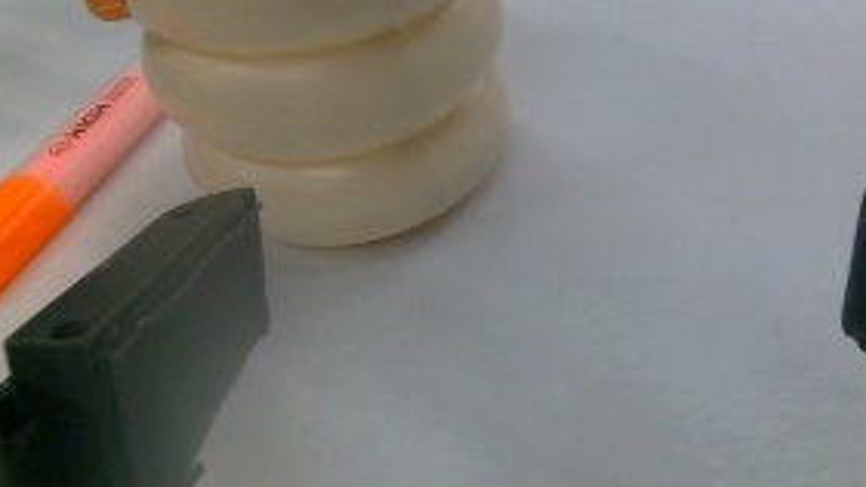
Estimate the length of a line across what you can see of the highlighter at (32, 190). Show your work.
Actual size ≈ 2.2 cm
Edge pixels: (14, 172), (64, 222)
Size in the image = √((64 − 14)² + (222 − 172)²) = 71 px
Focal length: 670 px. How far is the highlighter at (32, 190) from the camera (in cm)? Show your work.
Depth = focal length × actual size ÷ size in the image = 670 × 2.2 ÷ 71 = 20.8 cm
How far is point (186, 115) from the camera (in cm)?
16.7
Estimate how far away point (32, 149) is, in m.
0.25
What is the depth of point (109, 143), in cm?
23.0
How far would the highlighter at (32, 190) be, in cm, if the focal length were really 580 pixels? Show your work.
Depth = focal length × actual size ÷ size in the image = 580 × 2.2 ÷ 71 = 18.0 cm
